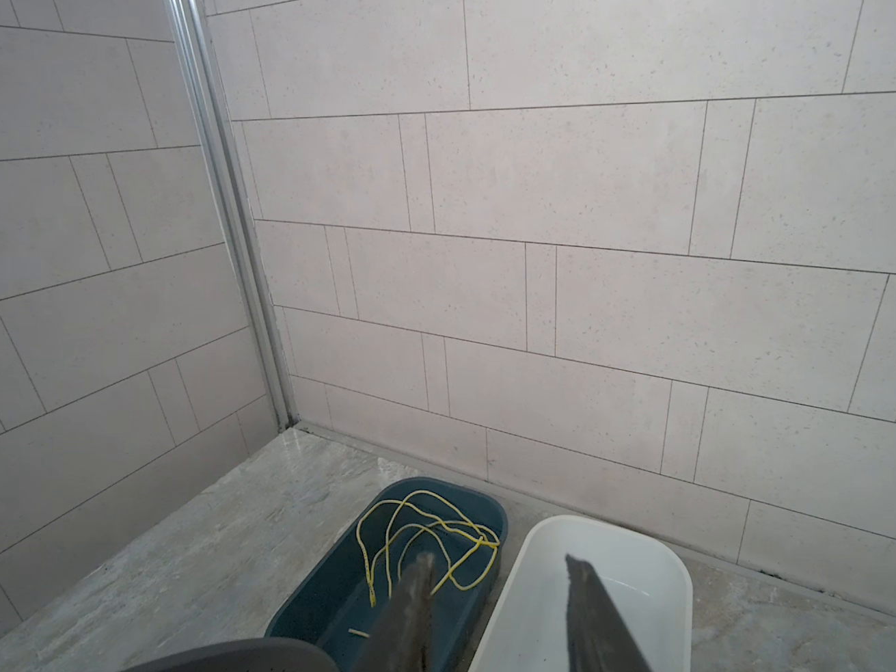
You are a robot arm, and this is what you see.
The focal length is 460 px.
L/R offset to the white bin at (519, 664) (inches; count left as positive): -1
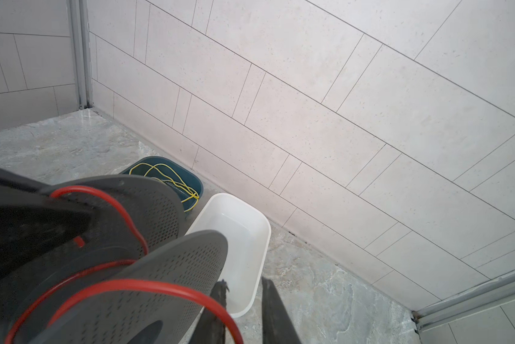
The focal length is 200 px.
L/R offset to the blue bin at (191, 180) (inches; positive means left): 5
